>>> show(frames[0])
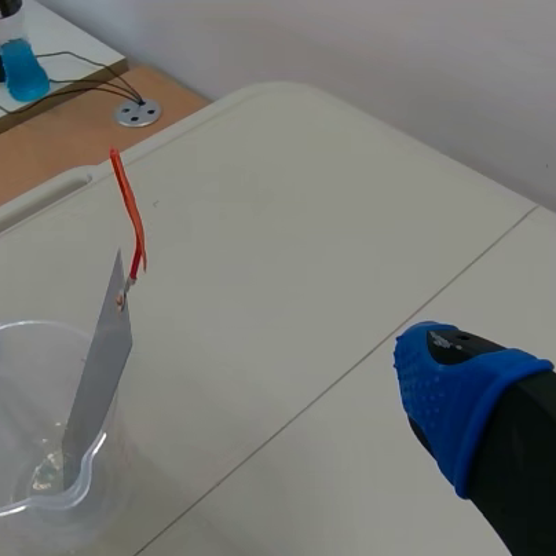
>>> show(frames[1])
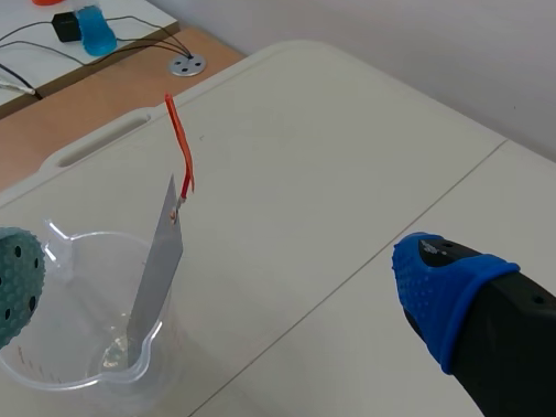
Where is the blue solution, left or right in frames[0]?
Left
